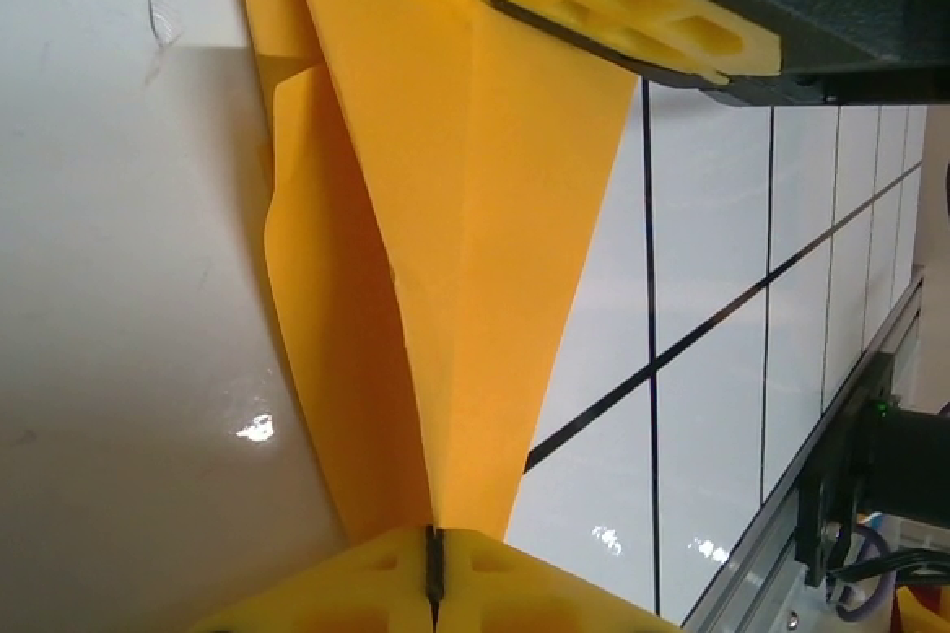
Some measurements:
**Question:** How far ahead of the fingertips is the paper seen at (482, 124), measured along the gripper's pointing direction? Reply in plain English.
**Answer:** The forward offset of the paper seen at (482, 124) from the gripper's fingertips along the gripper's pointing direction is 40 mm.

**Question:** What's the sideways correction so the jaws line up with the paper seen at (482, 124)? Reply in plain English.
**Answer:** I need to move sideways to line up with the paper seen at (482, 124), and the move is 7 mm to the right.

**Question:** need the TCP aimed at the paper seen at (482, 124), camera frame up or down? Reply in plain English.
**Answer:** In the camera picture, the jaws need to travel toward the paper seen at (482, 124) by going up.

